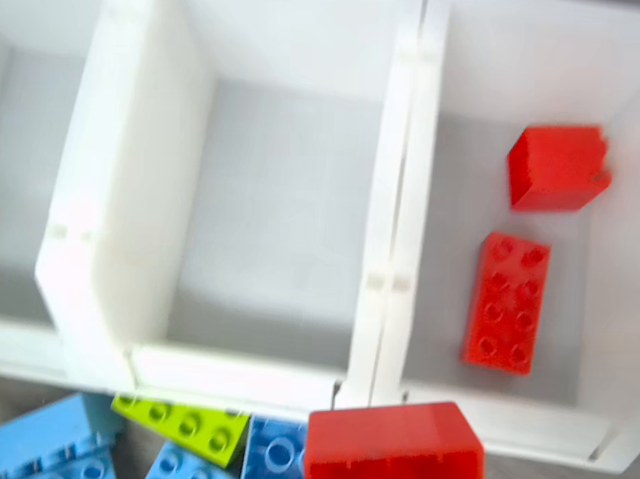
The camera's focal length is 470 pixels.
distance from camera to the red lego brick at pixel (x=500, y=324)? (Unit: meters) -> 0.23 meters
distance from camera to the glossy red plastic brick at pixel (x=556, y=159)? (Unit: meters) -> 0.23 meters
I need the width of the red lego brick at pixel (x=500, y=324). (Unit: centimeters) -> 3 centimeters
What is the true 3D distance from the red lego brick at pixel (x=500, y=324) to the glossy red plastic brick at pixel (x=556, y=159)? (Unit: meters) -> 0.08 meters
